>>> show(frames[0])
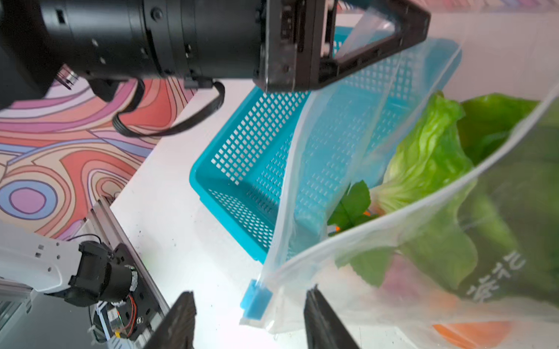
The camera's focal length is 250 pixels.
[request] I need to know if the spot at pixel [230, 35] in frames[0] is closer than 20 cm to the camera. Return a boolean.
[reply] true
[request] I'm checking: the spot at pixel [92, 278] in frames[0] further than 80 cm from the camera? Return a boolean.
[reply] false
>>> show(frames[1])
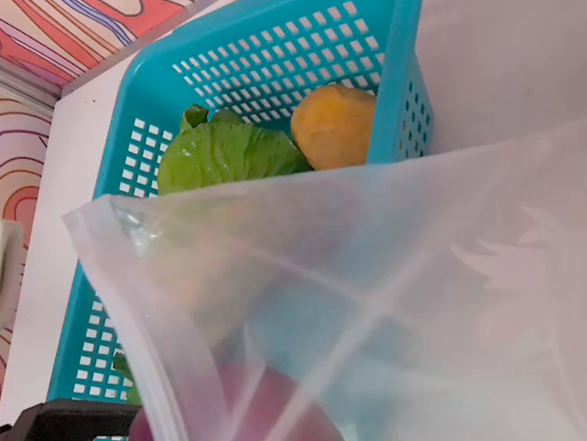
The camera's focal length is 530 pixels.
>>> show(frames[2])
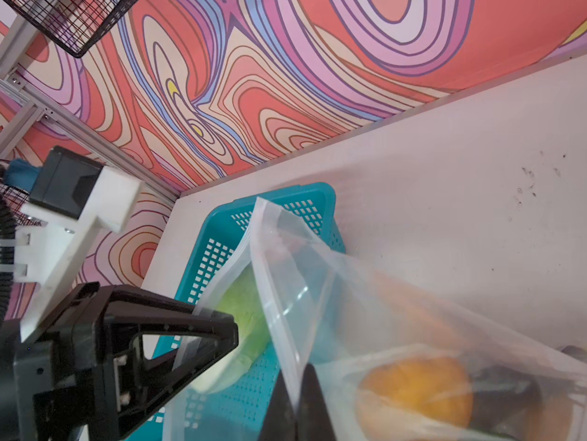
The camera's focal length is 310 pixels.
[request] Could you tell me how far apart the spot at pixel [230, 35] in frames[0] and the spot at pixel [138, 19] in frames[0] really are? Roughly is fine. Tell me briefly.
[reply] 4 cm or so.
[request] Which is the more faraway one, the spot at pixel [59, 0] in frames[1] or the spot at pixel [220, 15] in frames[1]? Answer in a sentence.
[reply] The spot at pixel [59, 0] in frames[1] is the farther one.
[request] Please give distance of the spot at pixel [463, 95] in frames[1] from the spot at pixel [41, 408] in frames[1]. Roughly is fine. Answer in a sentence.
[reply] It's about 31 cm.
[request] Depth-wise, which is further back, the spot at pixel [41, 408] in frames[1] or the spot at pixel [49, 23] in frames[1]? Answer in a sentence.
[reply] The spot at pixel [49, 23] in frames[1] is the more distant one.
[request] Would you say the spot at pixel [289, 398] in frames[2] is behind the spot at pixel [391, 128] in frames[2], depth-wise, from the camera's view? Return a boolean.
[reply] false
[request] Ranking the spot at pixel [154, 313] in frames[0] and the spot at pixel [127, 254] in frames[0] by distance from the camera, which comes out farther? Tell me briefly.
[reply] The spot at pixel [127, 254] in frames[0].
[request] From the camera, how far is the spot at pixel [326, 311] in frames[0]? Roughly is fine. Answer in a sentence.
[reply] It's roughly 8 cm from the lens.
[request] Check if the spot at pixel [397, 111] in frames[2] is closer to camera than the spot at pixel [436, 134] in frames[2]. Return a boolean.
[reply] false
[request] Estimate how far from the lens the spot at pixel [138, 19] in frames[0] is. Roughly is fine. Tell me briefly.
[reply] About 11 cm from the camera.
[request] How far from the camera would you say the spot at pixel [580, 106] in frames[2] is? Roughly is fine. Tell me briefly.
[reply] Depth: 37 cm.
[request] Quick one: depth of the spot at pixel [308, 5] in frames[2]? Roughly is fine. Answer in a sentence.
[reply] I'd say 46 cm.
